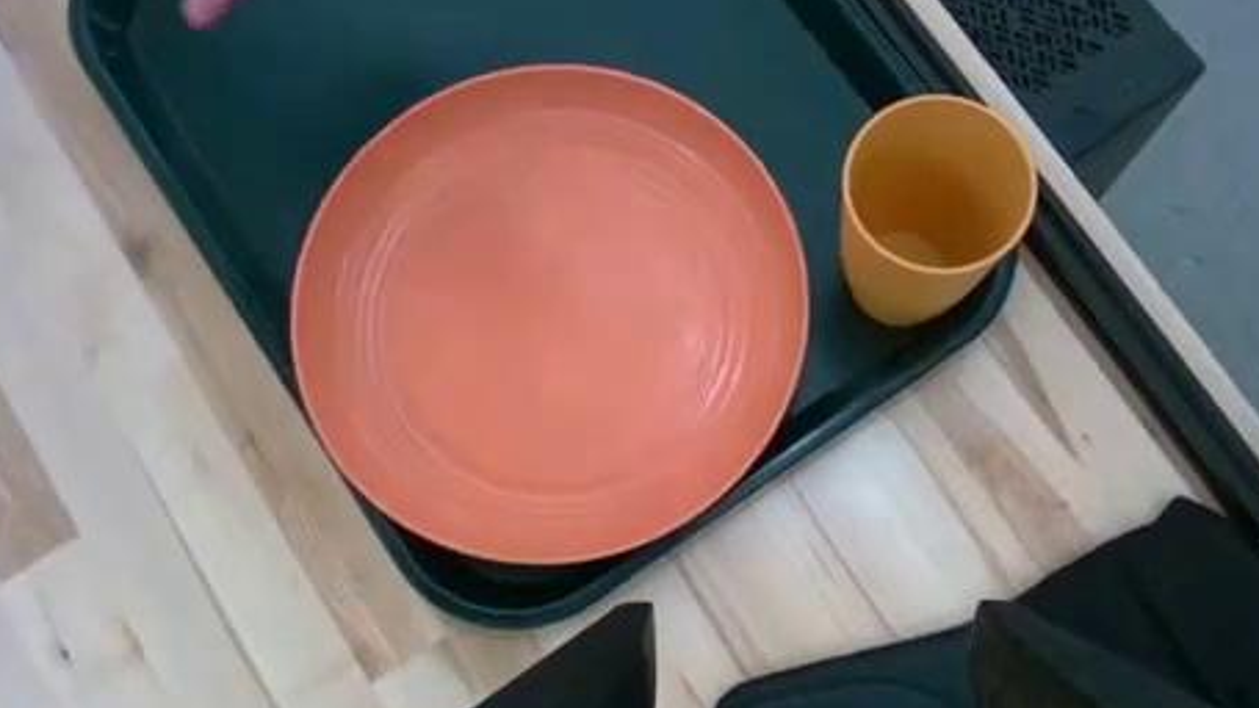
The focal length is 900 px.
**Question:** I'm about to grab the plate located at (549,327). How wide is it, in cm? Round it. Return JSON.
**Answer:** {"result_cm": 25}

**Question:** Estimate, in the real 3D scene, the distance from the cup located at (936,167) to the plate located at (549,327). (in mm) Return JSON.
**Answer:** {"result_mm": 206}

